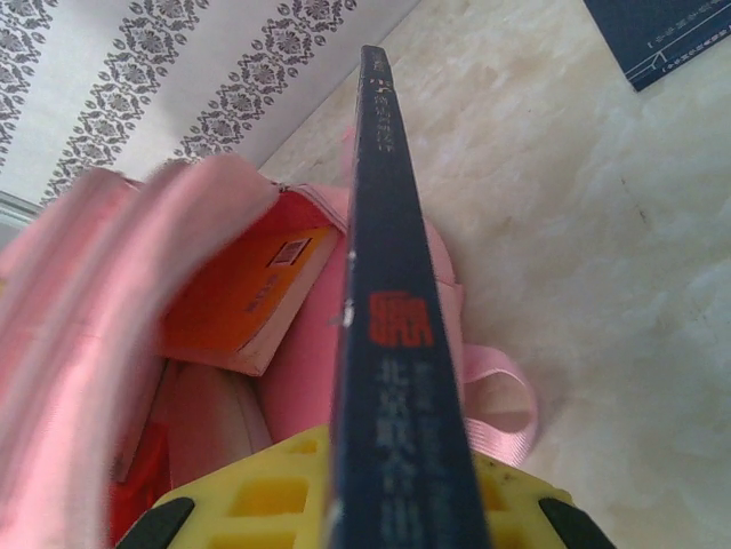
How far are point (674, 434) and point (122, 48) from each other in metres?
0.700

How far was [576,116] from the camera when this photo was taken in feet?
0.903

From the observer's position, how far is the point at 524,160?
0.293 metres

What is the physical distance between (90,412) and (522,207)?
0.820ft

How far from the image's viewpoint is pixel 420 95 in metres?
0.421

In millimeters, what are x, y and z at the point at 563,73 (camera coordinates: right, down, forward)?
(131, -136, 296)

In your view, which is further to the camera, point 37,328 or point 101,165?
point 101,165

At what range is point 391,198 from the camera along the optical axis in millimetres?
84

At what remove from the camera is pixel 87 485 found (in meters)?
0.164

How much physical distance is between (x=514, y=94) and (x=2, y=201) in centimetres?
88.1

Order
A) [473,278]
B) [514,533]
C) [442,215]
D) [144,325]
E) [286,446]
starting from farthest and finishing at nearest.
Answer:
[442,215] → [473,278] → [144,325] → [286,446] → [514,533]

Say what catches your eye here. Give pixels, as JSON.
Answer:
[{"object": "yellow-orange book", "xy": [234, 300]}]

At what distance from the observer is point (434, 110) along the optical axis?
1.292 feet

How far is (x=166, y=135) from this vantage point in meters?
0.696

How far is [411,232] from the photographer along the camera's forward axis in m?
0.076

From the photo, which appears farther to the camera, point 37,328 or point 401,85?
point 401,85

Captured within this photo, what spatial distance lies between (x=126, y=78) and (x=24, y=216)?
1.251 ft

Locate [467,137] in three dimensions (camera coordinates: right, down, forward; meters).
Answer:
(0.079, -0.109, 0.346)
